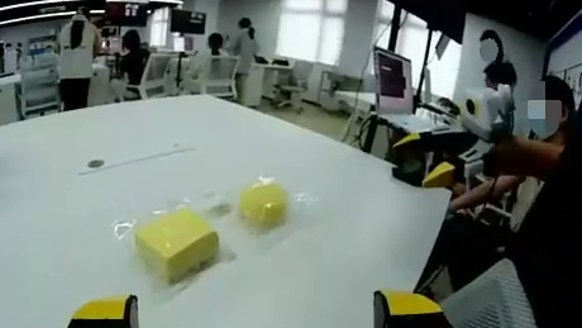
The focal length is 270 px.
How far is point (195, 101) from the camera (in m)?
1.132
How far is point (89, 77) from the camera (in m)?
2.252
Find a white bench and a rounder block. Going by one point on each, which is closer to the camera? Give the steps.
White bench: at (38, 236), depth ~ 29.5 cm
Rounder block: at (265, 203), depth ~ 40.9 cm
Comparison: 29.5 < 40.9
Closer to the camera: white bench
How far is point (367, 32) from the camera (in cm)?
412.4
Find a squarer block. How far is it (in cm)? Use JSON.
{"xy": [177, 243], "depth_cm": 29.4}
